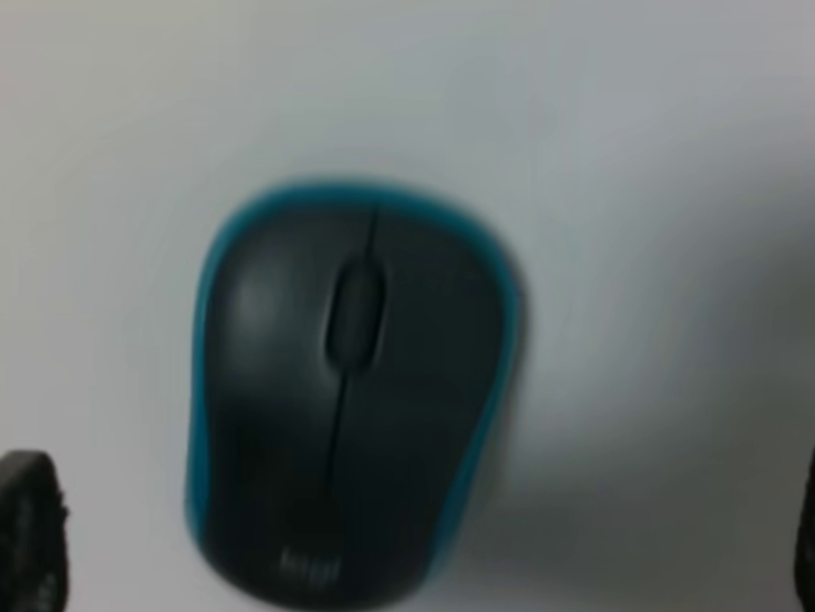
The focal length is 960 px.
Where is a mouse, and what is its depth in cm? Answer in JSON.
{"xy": [356, 317], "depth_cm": 16.1}
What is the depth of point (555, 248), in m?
0.176
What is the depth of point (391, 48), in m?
0.163
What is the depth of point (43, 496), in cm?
10.5
